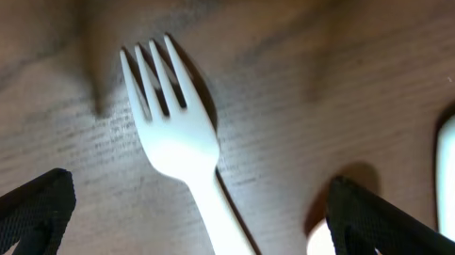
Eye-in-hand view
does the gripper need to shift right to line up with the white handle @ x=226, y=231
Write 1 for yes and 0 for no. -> 1
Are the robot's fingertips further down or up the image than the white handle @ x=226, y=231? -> up
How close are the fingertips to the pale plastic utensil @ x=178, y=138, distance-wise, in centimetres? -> 2.0 centimetres
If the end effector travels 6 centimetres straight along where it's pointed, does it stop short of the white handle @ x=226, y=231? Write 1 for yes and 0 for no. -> 0
